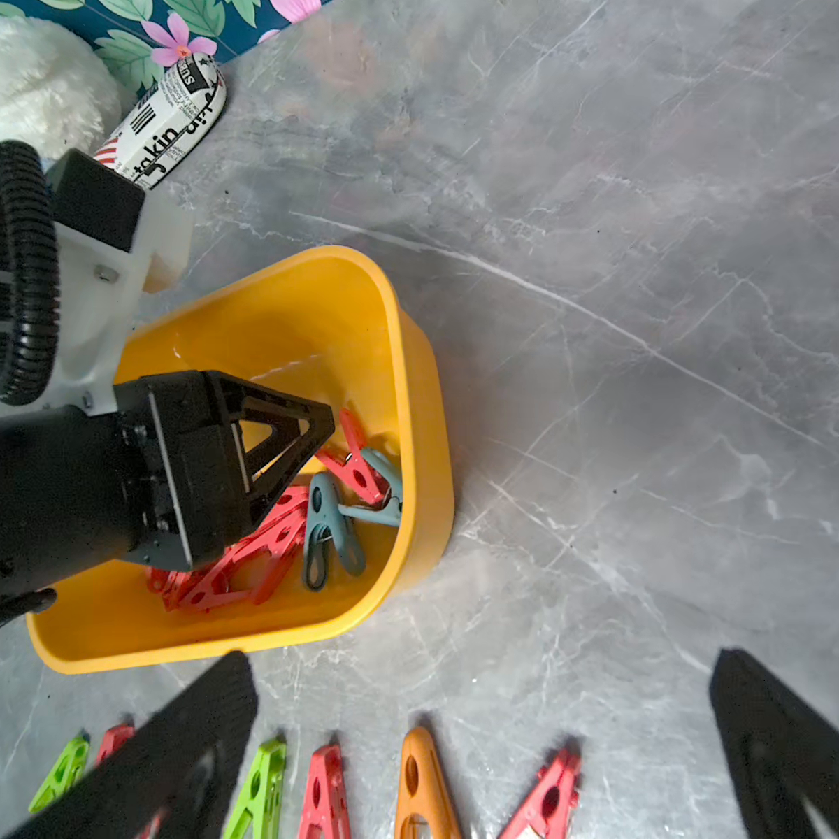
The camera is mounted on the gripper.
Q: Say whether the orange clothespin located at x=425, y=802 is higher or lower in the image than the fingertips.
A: lower
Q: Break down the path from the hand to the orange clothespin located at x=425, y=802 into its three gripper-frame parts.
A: left: 19 millimeters, down: 144 millimeters, forward: 48 millimeters
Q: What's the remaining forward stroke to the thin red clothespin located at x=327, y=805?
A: around 57 millimeters
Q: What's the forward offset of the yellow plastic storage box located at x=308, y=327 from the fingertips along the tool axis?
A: around 195 millimeters
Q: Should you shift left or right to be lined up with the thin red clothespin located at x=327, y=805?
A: left
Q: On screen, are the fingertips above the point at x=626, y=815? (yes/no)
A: yes
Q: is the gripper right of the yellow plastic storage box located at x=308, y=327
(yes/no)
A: yes
